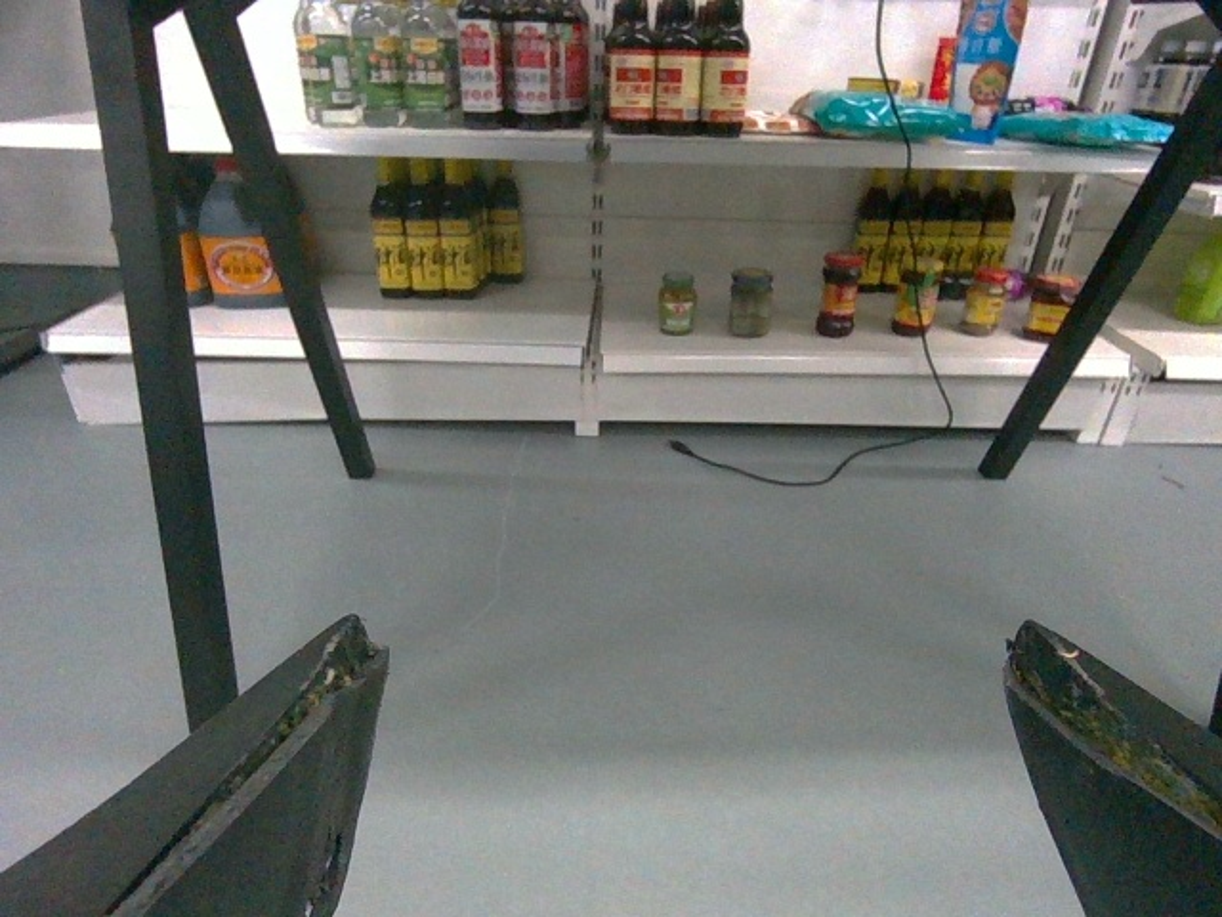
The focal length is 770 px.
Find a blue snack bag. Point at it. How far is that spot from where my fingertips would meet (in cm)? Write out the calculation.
Where the fingertips would meet: pixel (694, 649), depth ≈ 10.0 cm
Blue snack bag: pixel (978, 71), depth ≈ 115.8 cm
Ahead = object depth − fingertip depth = 115.8 − 10.0 = 105.8 cm
Right of the fingertips ≈ 52.3 cm
Down from the fingertips ≈ -63.3 cm
Total distance = √(ahead² + right² + down²) = √(105.8² + 52.3² + (-63.3)²) = 133.9 cm
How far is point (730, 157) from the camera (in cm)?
113.1
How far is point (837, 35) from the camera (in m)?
1.367
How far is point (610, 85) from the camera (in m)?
1.153
